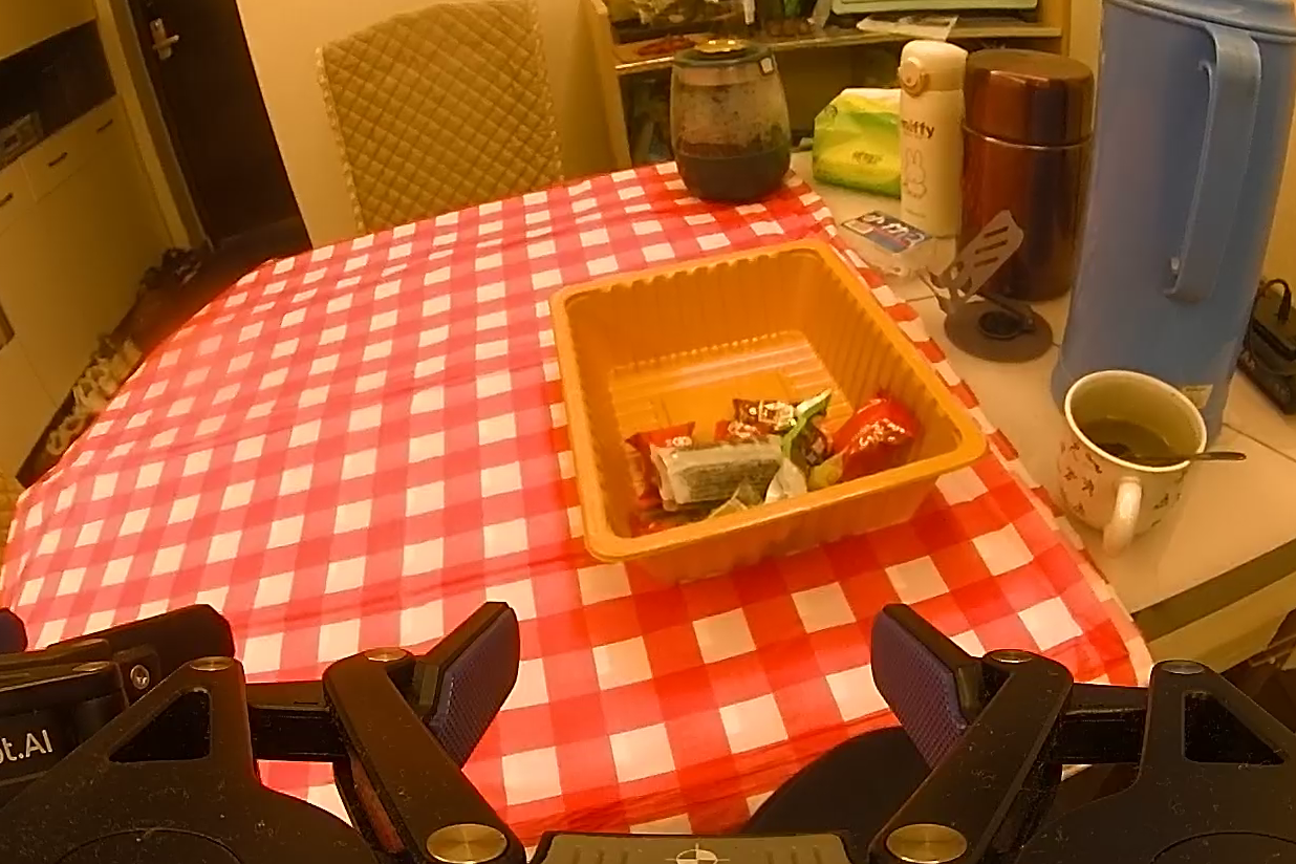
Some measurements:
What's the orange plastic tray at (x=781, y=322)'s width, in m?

0.216 m

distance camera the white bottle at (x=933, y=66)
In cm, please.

61.8 cm

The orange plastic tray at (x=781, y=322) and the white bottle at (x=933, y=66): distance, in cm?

27.6 cm

